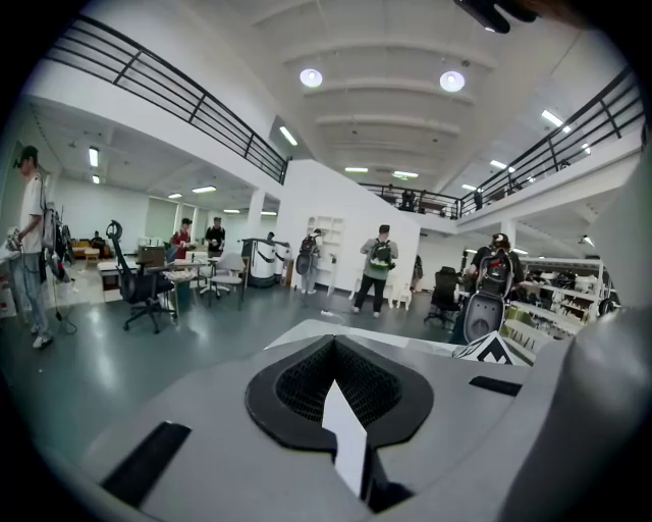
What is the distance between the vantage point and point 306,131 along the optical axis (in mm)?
4372

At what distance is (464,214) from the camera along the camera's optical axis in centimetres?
402.5

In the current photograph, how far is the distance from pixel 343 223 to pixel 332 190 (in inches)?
37.14

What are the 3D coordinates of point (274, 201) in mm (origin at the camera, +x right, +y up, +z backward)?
(-1780, 1915, -4684)

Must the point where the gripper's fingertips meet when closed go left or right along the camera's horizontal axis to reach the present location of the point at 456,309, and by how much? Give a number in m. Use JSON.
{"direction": "right", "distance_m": 2.334}

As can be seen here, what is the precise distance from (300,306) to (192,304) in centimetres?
166.9

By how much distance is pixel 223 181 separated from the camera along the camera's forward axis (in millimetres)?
3371

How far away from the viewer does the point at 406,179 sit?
6.73m

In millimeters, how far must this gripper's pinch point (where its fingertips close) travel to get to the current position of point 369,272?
2558

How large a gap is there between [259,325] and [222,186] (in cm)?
411.4

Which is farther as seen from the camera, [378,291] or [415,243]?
[415,243]

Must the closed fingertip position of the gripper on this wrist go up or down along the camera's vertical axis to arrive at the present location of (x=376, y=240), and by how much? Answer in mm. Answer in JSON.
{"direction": "up", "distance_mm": 396}

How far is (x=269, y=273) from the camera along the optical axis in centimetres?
319.5

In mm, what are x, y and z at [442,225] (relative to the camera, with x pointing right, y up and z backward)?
(3569, 1082, -4167)

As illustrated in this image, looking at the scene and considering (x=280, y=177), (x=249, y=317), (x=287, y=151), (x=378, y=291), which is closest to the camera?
(x=249, y=317)

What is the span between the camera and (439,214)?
450.8 cm

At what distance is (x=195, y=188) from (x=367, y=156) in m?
6.82

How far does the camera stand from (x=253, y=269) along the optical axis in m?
2.98

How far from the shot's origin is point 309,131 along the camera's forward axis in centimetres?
449.3

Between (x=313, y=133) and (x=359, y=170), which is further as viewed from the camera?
(x=359, y=170)

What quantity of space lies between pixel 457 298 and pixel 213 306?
4.22 meters

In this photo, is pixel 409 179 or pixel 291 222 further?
pixel 409 179

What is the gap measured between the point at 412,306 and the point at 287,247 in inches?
134.61

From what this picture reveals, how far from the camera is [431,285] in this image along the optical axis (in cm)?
499.8

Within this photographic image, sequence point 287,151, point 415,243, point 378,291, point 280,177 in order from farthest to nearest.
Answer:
1. point 287,151
2. point 280,177
3. point 415,243
4. point 378,291

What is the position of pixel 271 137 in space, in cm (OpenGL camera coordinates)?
(-216.6, 462.0, -468.2)

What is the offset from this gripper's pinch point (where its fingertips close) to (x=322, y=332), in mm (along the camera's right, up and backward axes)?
(-37, -259, -515)
